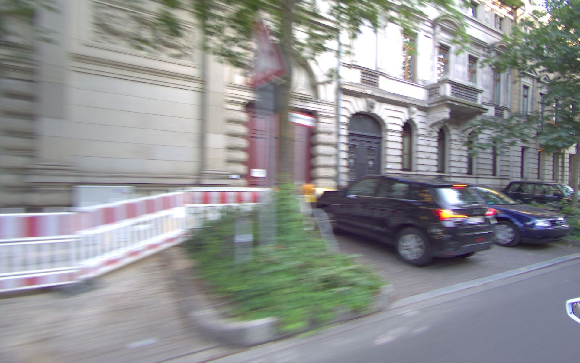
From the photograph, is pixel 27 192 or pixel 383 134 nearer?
pixel 27 192

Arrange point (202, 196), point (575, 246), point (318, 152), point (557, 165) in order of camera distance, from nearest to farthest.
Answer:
point (202, 196) → point (575, 246) → point (318, 152) → point (557, 165)

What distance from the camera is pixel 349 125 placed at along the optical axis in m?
15.1

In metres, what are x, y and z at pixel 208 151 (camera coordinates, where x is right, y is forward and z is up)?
(-2.50, 8.86, 0.91)

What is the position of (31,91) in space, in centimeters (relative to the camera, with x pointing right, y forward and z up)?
(-600, 685, 203)

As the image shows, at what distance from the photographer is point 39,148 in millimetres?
6874

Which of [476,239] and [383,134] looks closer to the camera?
[476,239]

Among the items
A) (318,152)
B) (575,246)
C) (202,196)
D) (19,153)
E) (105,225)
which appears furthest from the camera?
(318,152)

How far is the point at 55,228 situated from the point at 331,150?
8935 mm

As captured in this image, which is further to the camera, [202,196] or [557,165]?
[557,165]

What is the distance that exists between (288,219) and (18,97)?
716cm

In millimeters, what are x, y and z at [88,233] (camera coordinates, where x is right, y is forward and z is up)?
(-2867, 4185, -665)

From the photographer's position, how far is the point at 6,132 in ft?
22.0

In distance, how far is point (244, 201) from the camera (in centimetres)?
706

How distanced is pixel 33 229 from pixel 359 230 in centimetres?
565

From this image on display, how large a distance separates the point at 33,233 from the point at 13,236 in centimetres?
20

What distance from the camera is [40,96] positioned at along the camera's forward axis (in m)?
6.86

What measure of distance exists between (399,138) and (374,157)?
7.18 feet

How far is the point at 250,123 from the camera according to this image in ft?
33.3

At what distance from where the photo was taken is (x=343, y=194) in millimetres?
7222

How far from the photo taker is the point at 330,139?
36.8 ft

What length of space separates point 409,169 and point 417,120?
2276 millimetres

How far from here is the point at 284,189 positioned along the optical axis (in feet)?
13.6
